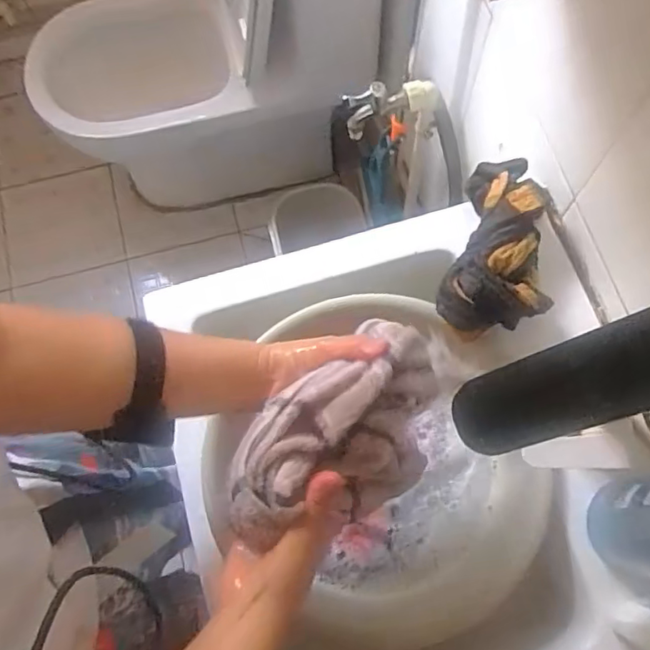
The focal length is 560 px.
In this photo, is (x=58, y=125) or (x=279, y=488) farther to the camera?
(x=58, y=125)

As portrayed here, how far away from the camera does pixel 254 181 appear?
1545 mm

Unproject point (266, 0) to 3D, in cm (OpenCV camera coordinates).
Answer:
(-9.6, -54.2, 96.1)

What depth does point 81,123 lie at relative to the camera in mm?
1162

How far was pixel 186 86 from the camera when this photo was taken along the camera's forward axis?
129.8 centimetres

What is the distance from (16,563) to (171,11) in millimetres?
1266

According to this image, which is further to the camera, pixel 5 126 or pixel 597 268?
pixel 5 126

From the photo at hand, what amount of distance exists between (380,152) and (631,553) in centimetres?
75.9

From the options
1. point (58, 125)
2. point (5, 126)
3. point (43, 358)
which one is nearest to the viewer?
point (43, 358)

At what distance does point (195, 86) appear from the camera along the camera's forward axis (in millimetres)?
1305

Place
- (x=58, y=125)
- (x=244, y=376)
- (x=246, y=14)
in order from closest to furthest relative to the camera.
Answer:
(x=244, y=376) → (x=246, y=14) → (x=58, y=125)

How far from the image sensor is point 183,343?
0.447 metres

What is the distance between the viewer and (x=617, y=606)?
0.494 meters

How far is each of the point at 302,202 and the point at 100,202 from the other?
588mm

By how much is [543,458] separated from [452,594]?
0.206 m

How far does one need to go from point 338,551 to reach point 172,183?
1239mm

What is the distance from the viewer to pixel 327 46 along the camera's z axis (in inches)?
41.00

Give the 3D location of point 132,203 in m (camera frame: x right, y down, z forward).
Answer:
(-0.529, -0.331, 1.578)

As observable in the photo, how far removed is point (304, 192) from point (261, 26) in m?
0.436

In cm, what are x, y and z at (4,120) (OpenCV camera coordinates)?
(-85.2, -54.3, 155.1)

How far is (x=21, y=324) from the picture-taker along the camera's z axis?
347mm

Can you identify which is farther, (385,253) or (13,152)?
(13,152)

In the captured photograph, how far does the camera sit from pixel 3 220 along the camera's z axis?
5.147 feet
